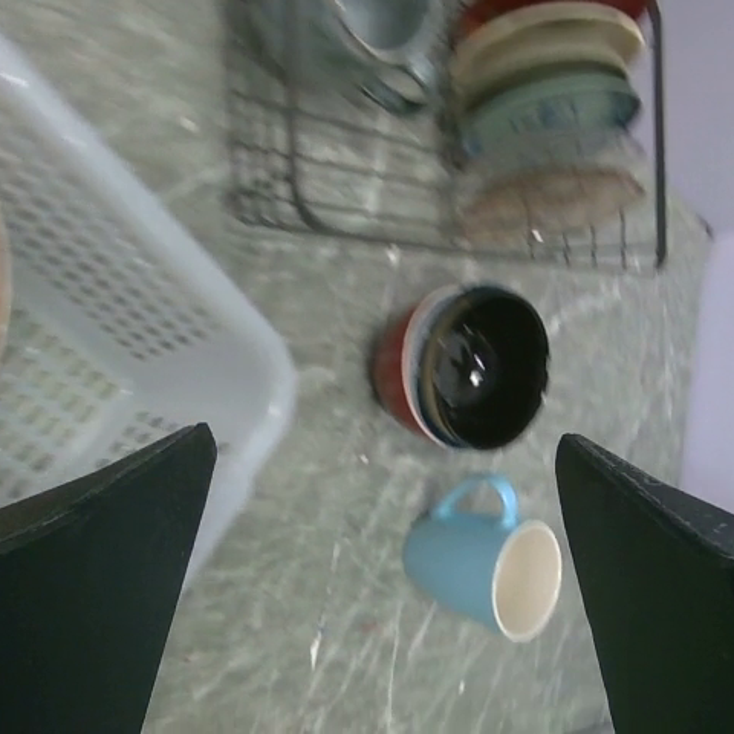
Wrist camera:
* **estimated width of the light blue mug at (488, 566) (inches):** 4.7
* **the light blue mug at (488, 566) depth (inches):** 16.1
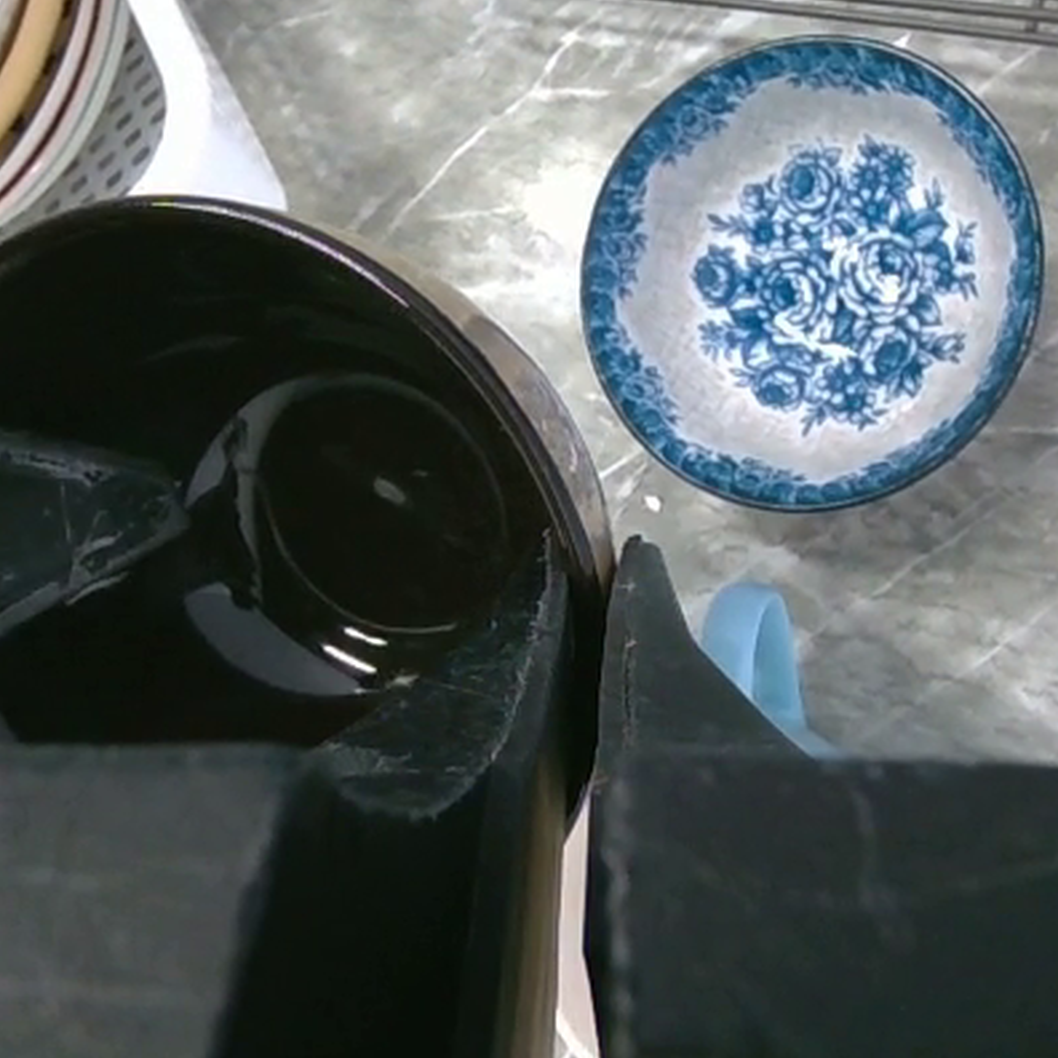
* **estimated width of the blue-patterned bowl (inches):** 4.6
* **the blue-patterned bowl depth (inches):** 12.1
